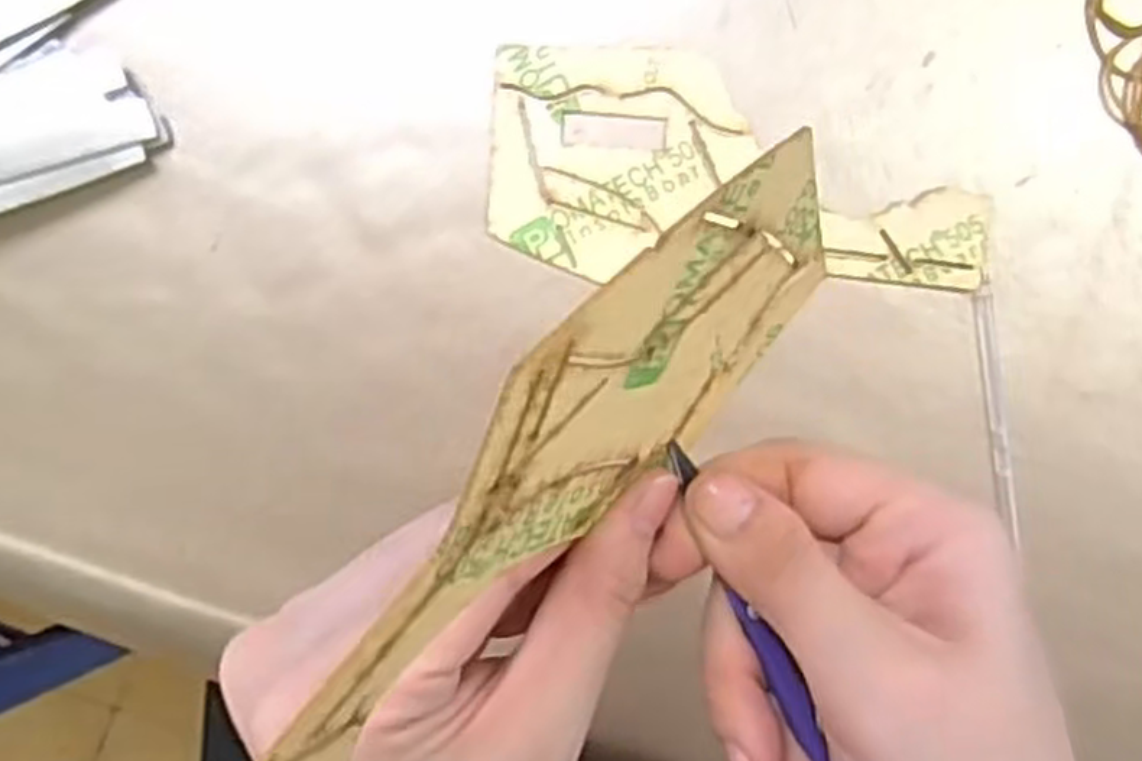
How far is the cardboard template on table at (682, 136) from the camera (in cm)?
36.0
